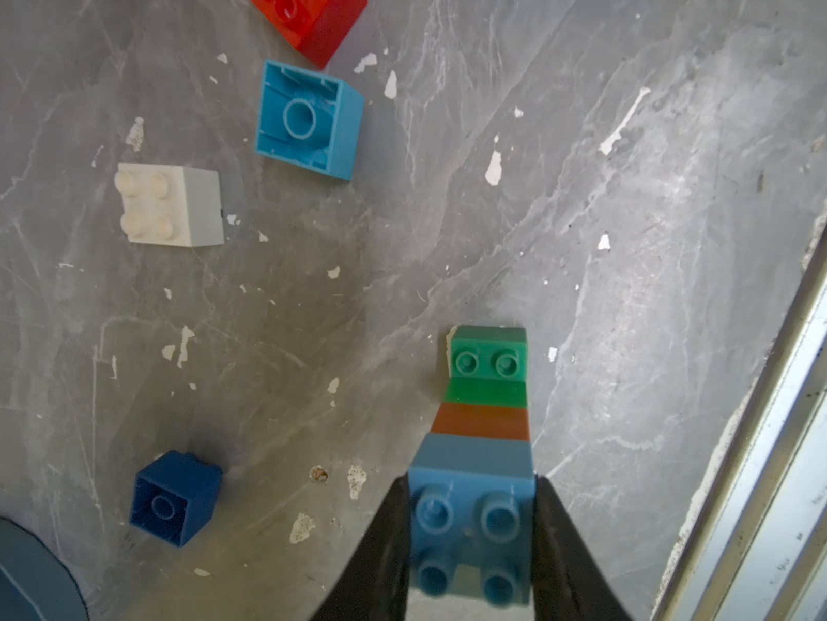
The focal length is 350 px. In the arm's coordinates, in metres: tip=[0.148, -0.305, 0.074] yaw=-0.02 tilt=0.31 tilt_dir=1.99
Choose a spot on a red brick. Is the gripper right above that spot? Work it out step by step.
Red brick: pixel (314, 21)
Going straight down, the gripper lands at: (464, 497)
Error right in the image ≈ -0.061 m
Error up in the image ≈ 0.137 m
Image right, in the arm's axes = (cos(yaw), sin(yaw)) = (cos(-0.02), sin(-0.02)) = (1.000, -0.020)
Image up, in the arm's axes = (-sin(yaw), cos(yaw)) = (0.020, 1.000)
Move = error right × image right + error up × image up = -0.061 × (1.000, -0.020) + 0.137 × (0.020, 1.000) = (-0.058, 0.138) m
Goal = tip + move = (0.148, -0.305) + (-0.058, 0.138) = (0.090, -0.167) m
Distance to move = √((-0.058)² + 0.138²) = 0.150 m
Lined up (within 0.02 m)? 0.150 ≥ 0.02, so no
